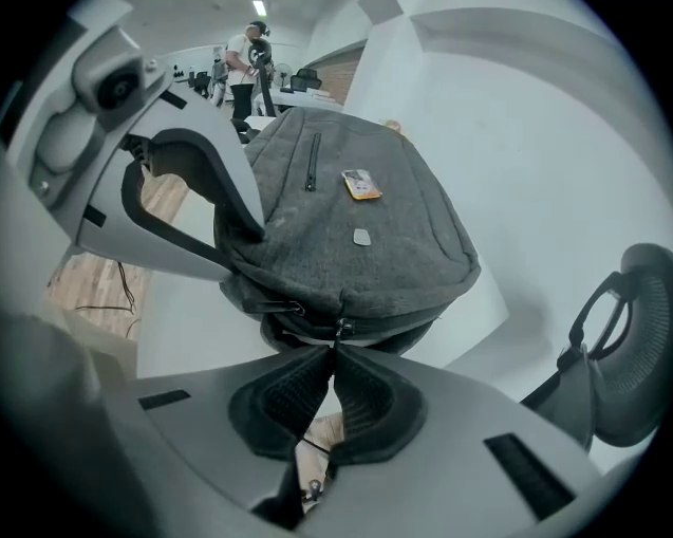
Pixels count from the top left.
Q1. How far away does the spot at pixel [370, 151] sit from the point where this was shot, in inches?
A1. Approximately 9.4 inches.

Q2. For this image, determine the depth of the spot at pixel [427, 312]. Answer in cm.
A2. Roughly 12.5 centimetres from the viewpoint.

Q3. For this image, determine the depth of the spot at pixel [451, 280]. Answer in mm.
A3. Maybe 143 millimetres.

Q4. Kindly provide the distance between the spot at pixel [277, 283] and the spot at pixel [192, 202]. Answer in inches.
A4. It's about 9.0 inches.

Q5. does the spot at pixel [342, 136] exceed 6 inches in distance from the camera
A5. yep

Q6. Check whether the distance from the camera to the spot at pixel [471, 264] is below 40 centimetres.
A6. yep

